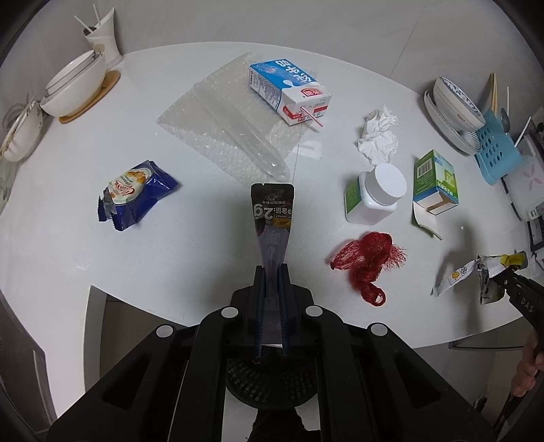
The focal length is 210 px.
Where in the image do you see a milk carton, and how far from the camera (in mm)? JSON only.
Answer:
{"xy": [289, 88], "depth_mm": 219}

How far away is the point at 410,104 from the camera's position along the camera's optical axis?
32.6 cm

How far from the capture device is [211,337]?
0.061 meters

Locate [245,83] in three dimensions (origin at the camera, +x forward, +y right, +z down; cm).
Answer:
(26.7, -3.7, -21.4)

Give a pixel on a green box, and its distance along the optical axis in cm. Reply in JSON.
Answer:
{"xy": [435, 184], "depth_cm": 19.3}

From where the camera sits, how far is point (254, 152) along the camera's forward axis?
23.1cm

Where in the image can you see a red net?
[367,265]

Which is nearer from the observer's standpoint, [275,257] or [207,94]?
[275,257]

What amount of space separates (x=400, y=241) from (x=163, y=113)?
1.172ft

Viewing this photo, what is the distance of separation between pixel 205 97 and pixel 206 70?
0.114m

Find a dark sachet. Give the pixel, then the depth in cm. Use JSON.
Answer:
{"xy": [273, 218], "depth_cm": 12.5}

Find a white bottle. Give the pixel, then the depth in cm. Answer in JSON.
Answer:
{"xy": [374, 197], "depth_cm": 16.7}

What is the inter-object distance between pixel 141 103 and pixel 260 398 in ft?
2.353

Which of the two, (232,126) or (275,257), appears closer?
(275,257)

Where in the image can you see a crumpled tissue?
(379, 136)

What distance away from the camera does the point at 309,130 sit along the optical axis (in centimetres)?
25.3

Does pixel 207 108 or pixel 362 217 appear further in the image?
pixel 207 108

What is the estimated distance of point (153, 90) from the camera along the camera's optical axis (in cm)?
27.1

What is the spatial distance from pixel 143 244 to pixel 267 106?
23.5 centimetres

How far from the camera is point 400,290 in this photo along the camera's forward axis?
0.191m

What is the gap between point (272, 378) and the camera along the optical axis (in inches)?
21.77

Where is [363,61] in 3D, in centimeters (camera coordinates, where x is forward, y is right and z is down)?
(33.5, 21.5, -37.3)

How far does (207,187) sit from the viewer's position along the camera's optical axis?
0.699 ft
